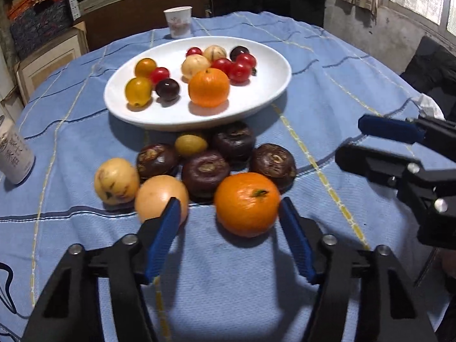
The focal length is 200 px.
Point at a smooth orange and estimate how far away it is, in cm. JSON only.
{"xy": [247, 199], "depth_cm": 11.8}
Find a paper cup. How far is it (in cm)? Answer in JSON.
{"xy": [177, 16], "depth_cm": 40.0}
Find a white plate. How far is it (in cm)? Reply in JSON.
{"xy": [168, 57], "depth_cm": 31.3}
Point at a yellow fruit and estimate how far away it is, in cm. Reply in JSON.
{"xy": [117, 180], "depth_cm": 13.4}
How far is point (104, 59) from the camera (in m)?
0.404
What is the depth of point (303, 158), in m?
0.185
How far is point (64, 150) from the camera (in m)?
0.191
